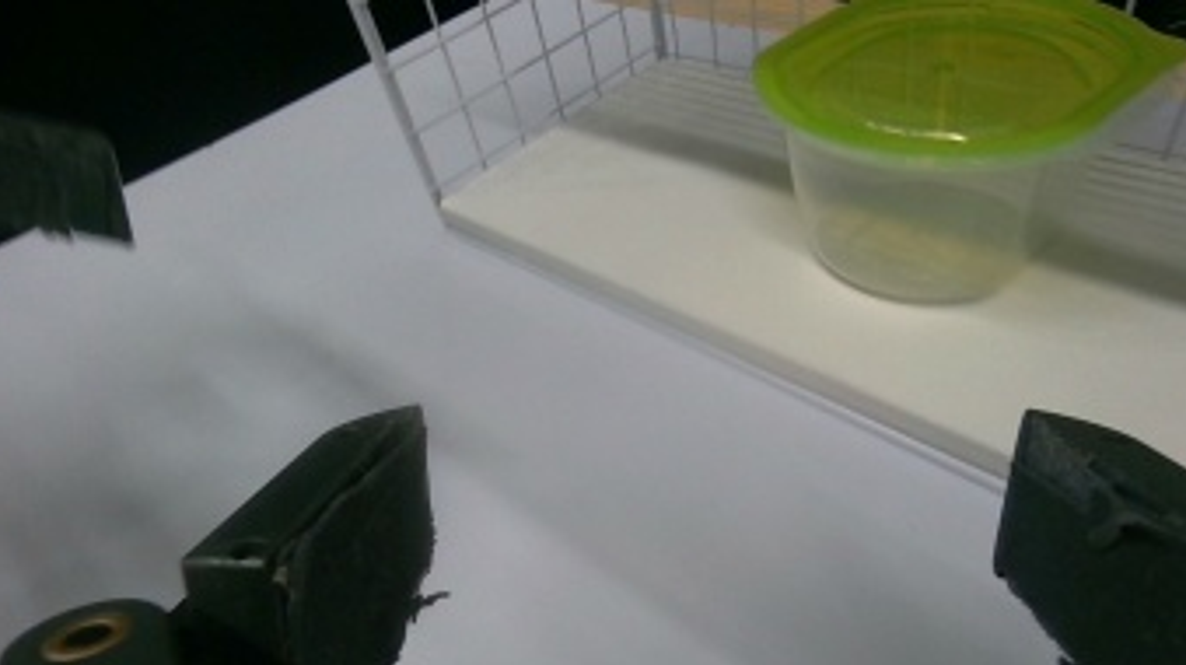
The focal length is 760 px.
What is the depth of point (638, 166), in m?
0.325
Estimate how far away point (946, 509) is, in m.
0.204
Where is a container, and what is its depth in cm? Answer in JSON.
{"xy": [925, 120], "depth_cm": 20.1}
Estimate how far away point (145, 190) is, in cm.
41.8
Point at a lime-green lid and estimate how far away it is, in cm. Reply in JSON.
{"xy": [953, 78], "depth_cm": 22.2}
